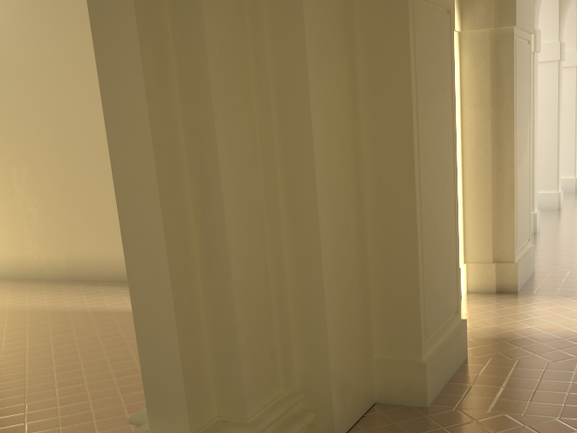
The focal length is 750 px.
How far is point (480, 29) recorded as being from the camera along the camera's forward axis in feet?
33.4

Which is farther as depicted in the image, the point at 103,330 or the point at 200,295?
the point at 103,330

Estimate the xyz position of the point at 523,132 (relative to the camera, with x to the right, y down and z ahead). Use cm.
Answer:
(340, -120, 1091)

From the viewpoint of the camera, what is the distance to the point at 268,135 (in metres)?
5.64

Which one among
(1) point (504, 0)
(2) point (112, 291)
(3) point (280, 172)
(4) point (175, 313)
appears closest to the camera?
(4) point (175, 313)

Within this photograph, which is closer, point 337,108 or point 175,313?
point 175,313

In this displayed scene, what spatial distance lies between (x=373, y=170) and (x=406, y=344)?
1.56 meters

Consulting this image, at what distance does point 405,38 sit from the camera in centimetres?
621

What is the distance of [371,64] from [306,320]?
2.19 meters

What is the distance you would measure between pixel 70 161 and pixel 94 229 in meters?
1.24

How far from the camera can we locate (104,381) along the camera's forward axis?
8069 mm

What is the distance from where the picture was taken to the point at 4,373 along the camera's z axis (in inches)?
342

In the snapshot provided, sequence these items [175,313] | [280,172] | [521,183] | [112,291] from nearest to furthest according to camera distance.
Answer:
[175,313] → [280,172] → [521,183] → [112,291]

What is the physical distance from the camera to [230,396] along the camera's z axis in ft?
17.6

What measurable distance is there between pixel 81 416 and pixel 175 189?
10.2 ft

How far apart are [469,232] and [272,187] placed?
5.66 metres

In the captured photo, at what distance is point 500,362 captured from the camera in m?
7.54

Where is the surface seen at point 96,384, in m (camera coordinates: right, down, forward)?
(-2.06, 1.80, 7.98)

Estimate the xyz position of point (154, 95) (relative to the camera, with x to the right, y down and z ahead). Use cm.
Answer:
(-84, -74, 493)

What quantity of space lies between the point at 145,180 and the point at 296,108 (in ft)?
4.29

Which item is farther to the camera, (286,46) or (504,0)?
(504,0)

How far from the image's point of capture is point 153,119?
4.91 m

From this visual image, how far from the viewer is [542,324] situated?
8759 mm
